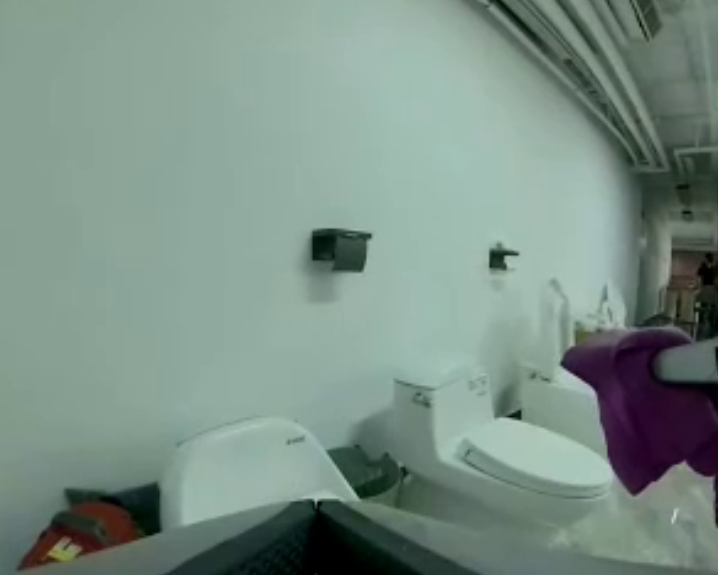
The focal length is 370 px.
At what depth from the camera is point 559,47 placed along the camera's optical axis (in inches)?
92.97

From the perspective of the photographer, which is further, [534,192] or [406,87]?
[534,192]

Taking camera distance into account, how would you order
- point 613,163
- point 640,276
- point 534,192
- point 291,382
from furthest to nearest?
point 640,276 → point 613,163 → point 534,192 → point 291,382

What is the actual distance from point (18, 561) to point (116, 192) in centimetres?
108.8

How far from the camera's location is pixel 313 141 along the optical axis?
4.016 ft

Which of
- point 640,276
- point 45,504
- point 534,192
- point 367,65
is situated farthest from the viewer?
point 640,276

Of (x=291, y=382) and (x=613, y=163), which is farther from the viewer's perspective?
(x=613, y=163)

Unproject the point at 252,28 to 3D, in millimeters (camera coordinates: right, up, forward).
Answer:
(-318, 841, 1051)

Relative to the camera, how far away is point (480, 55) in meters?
1.903

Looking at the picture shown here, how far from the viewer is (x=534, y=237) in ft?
7.789

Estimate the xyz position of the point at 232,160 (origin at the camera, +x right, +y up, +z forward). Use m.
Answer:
(-0.365, 0.381, 1.041)

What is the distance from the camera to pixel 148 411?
0.902 metres

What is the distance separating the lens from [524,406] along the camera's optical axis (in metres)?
2.008

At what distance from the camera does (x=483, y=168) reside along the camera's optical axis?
6.283 ft

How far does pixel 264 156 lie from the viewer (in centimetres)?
111.0

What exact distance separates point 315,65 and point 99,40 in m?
0.701

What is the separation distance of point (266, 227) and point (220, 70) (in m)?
0.502

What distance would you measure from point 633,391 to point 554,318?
1.942 meters

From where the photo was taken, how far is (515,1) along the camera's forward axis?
1.942 metres

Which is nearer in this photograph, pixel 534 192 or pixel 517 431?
pixel 517 431

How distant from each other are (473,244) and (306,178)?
1.013 metres

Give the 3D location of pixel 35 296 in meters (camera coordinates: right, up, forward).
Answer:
(-0.777, -0.006, 0.711)

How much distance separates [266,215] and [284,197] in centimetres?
8.5
